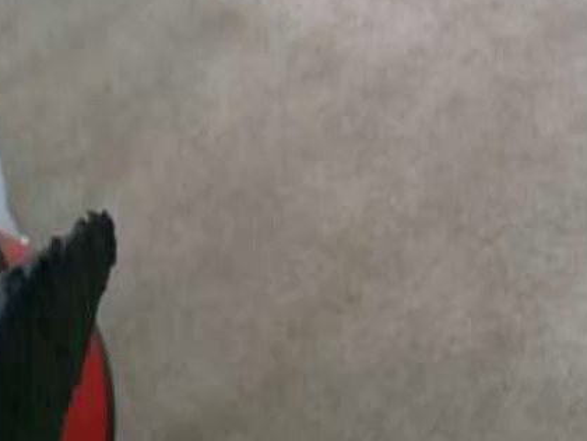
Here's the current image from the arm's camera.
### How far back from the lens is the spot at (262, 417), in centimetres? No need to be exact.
57 centimeters.

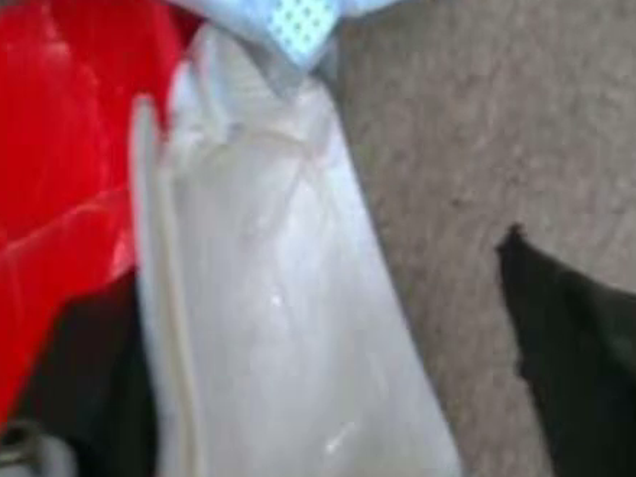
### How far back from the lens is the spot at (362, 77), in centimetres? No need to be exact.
15 centimeters.

